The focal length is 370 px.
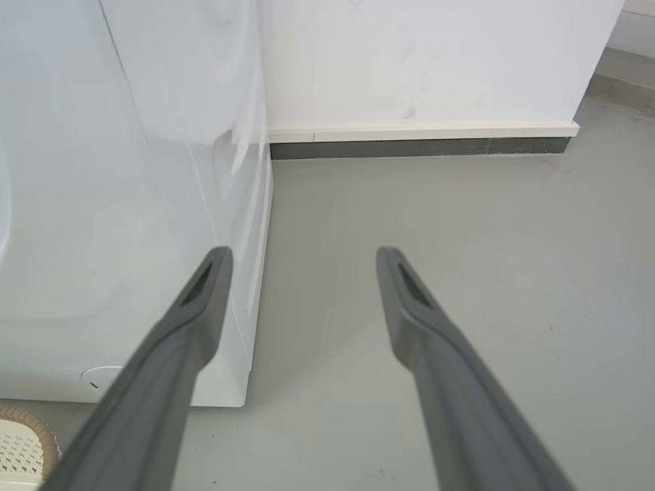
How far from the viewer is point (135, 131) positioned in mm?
175

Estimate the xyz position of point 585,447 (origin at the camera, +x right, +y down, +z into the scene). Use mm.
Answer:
(305, 240, 449)

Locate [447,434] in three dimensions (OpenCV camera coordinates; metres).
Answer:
(0.021, 0.034, 0.067)

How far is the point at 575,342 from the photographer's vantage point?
0.547 m

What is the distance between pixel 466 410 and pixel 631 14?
61.85 inches

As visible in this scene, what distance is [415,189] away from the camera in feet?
2.629

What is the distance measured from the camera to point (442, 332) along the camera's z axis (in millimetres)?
81

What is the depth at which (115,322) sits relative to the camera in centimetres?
29.8

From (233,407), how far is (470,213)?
0.560 m

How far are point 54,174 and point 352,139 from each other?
0.715m

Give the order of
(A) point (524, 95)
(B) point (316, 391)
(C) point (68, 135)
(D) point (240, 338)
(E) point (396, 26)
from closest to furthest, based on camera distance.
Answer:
(C) point (68, 135) → (D) point (240, 338) → (B) point (316, 391) → (E) point (396, 26) → (A) point (524, 95)

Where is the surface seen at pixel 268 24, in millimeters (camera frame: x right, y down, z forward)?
(-112, -422, 677)

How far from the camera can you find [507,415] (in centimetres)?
6.5

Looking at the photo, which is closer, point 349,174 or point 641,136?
point 349,174

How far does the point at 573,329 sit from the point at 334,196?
0.472 m

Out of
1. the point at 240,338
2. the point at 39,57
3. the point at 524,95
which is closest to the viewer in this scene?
the point at 39,57

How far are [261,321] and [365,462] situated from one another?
0.788 ft

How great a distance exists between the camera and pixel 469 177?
0.826m

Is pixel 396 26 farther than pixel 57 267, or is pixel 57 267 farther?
pixel 396 26

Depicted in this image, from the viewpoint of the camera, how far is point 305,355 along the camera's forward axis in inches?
20.75

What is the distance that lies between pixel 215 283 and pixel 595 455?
543mm

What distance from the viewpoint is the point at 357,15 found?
2.206 feet
